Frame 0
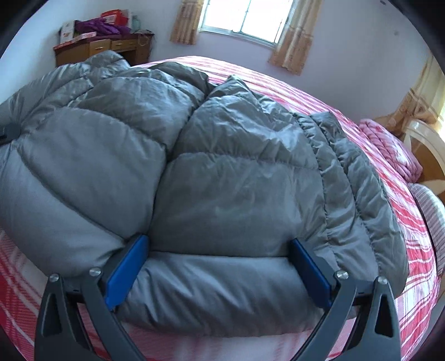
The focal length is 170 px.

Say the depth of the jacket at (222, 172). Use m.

0.102 metres

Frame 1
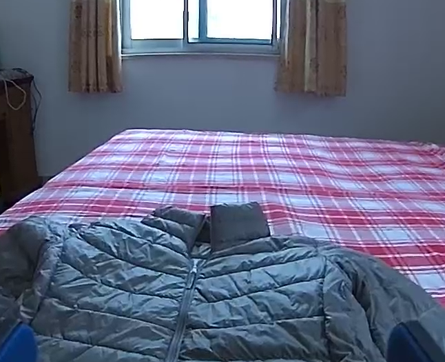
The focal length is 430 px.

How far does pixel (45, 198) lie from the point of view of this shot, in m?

0.890 metres

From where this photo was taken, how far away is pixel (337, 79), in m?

2.291 metres

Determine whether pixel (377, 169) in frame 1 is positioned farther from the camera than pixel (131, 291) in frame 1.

yes

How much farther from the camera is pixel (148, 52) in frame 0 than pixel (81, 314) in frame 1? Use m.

1.104 metres

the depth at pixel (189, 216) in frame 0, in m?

0.094 metres

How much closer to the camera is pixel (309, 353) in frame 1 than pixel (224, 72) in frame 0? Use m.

0.222 metres

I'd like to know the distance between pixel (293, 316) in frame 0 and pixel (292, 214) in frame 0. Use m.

0.063 metres

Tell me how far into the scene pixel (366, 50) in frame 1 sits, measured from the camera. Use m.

2.296 metres

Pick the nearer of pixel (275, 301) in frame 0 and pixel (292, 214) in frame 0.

pixel (275, 301) in frame 0

